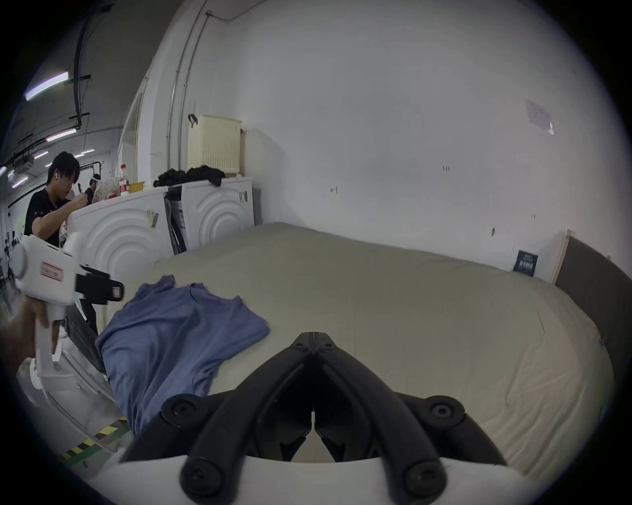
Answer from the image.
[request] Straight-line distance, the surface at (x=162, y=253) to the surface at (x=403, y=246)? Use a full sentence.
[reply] The vector from the surface at (x=162, y=253) to the surface at (x=403, y=246) has a length of 132.2 centimeters.
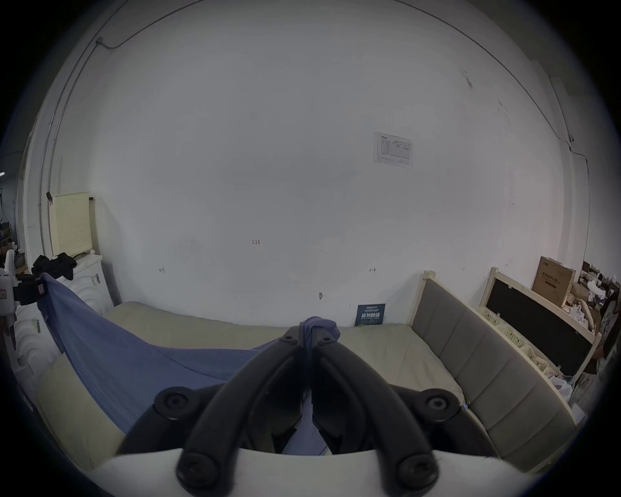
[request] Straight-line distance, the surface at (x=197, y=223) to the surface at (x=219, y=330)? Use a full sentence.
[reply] The vector from the surface at (x=197, y=223) to the surface at (x=219, y=330) has a length of 58.1 centimeters.
